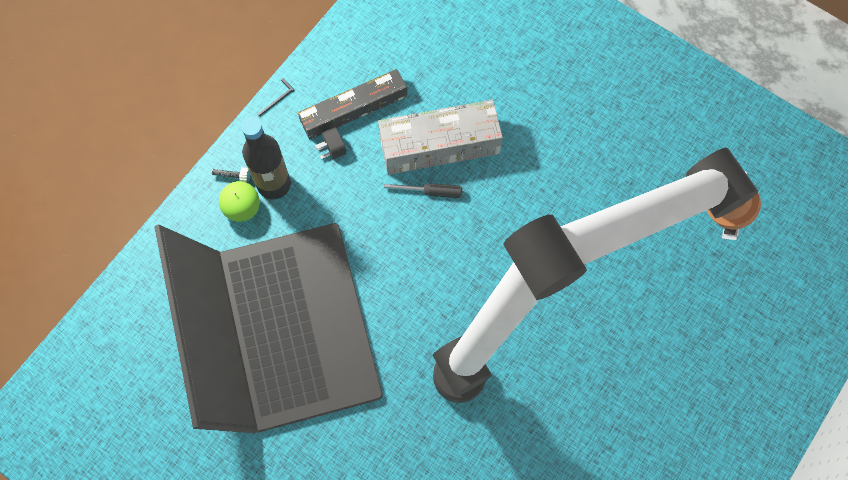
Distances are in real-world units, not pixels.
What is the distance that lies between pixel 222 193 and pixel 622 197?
2.243ft

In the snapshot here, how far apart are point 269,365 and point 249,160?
0.33 metres

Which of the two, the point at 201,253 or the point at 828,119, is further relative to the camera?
the point at 828,119

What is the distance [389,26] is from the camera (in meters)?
1.70

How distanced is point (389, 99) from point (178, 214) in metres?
0.42

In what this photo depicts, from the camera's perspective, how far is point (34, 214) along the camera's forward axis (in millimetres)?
2336

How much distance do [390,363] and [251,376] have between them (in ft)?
0.74

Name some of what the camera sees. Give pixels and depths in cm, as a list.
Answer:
- bottle (264,160): 145.2 cm
- screwdriver (432,189): 158.1 cm

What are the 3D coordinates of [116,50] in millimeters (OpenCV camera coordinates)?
(-829, -511, 2486)

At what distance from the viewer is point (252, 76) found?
2464mm

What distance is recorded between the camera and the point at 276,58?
8.142 feet

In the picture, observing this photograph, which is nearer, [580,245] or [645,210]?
[580,245]

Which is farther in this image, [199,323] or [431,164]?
[431,164]

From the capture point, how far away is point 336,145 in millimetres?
1589

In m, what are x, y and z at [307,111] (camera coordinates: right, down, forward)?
(-0.203, -0.224, 1.607)

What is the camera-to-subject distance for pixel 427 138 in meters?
1.56

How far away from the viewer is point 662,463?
145.9cm

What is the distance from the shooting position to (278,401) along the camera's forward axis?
57.95 inches
